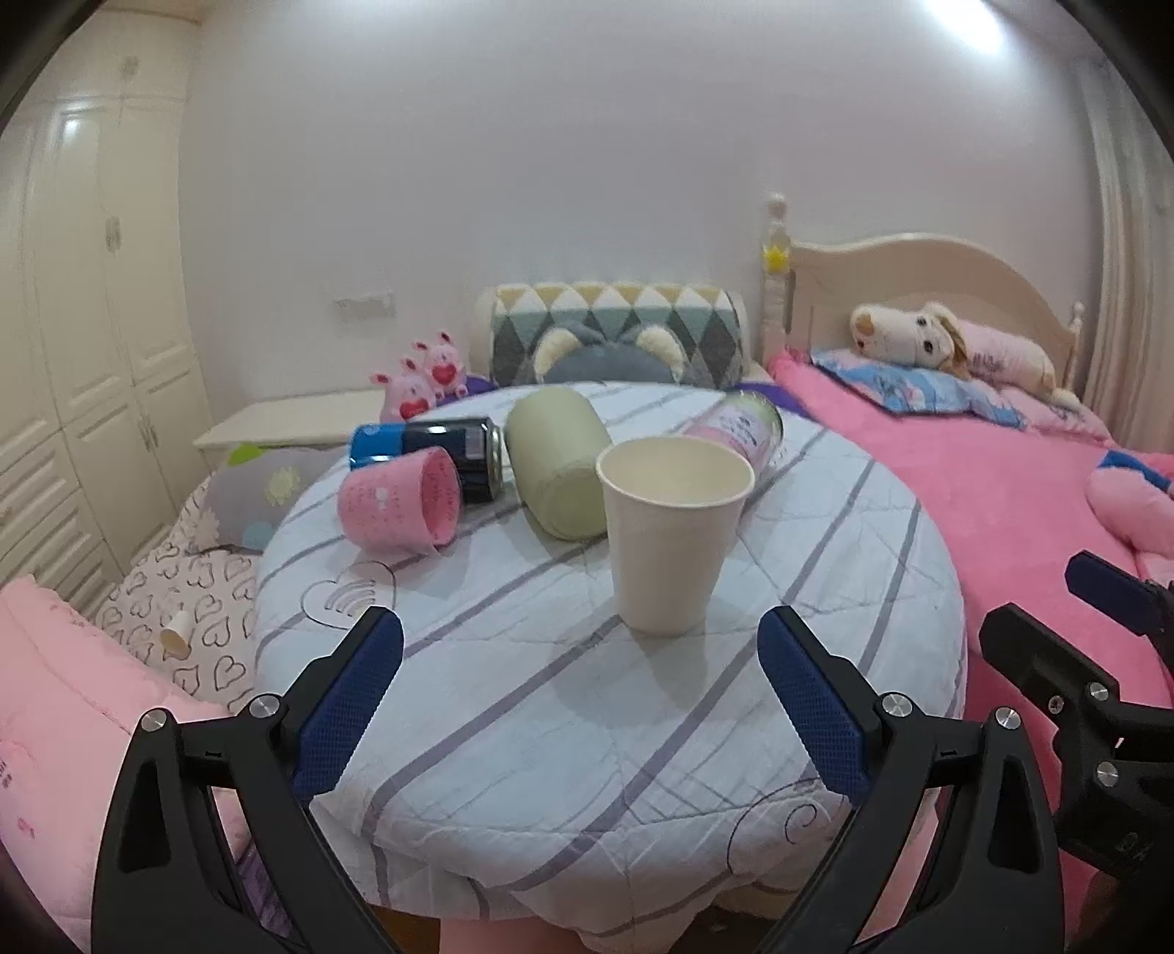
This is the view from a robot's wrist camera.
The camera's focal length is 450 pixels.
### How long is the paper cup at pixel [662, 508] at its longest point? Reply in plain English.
I make the paper cup at pixel [662, 508] about 100 mm.

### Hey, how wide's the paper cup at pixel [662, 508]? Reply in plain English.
59 mm wide.

